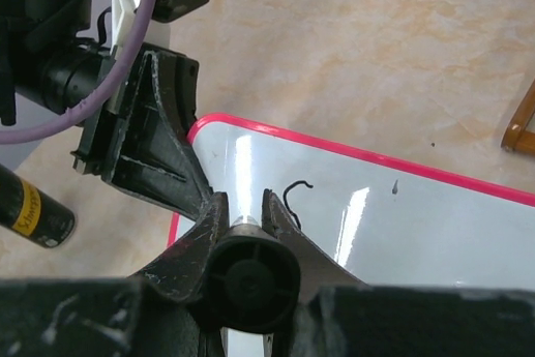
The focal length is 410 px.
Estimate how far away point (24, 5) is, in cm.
27.6
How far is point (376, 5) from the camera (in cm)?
58.0
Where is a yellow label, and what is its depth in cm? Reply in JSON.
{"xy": [26, 222], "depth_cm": 46.9}
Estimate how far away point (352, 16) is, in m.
0.58
